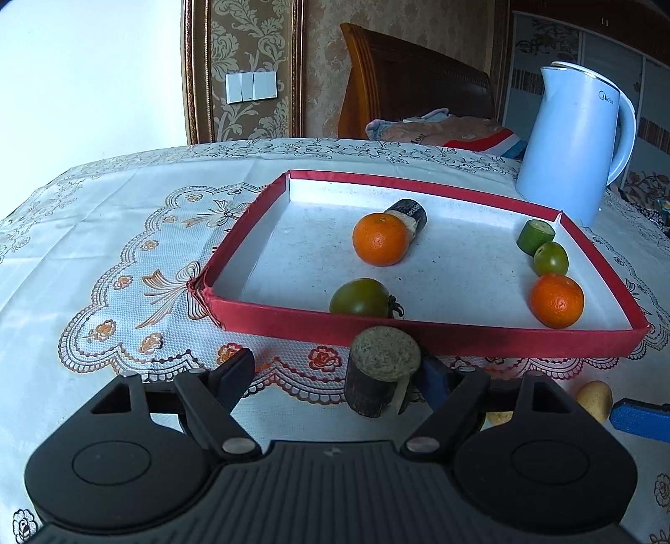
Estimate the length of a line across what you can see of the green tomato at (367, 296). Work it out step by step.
True size ≈ 3.4 cm
Opposite edges: (333, 294), (395, 299)
Apparent size = √((395 − 333)² + (299 − 294)²) = 62 px
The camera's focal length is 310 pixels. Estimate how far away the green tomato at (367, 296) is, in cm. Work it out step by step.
Distance from the camera = focal length × true size / apparent size = 310 × 3.4 / 62 = 17.0 cm
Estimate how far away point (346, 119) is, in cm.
112.0
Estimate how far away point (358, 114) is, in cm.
108.2
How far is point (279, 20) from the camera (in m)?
0.708
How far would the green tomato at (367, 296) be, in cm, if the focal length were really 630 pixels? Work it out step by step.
Distance from the camera = focal length × true size / apparent size = 630 × 3.4 / 62 = 34.5 cm
